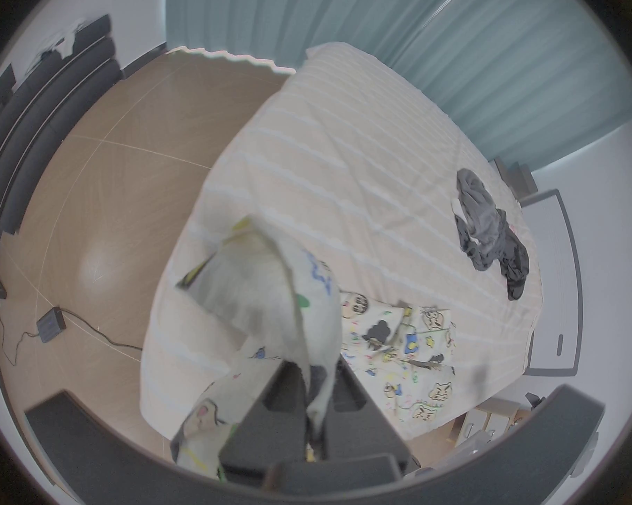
Q1. From the viewpoint of this shot, is the spot at (353, 105) under 600 mm away? Return JSON.
A1. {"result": true}

Q2. How far does the camera sit from the spot at (307, 207), in millimetres? Return JSON.
A2. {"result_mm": 290}

Q3. i need the depth for the spot at (460, 232)
In millimetres, please. Return JSON.
A3. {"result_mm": 451}

Q4. Of the two, the spot at (168, 314) and the spot at (419, 356), which one is farther back? Return JSON.
A4. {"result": "spot at (419, 356)"}

Q5. delta depth the spot at (255, 87) vs the spot at (180, 371), in millimetres? Return JSON.
A5. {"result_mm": 688}

Q6. Find the distance between the spot at (419, 356) and the spot at (180, 371). In millimetres, please. Return JSON.
A6. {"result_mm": 365}

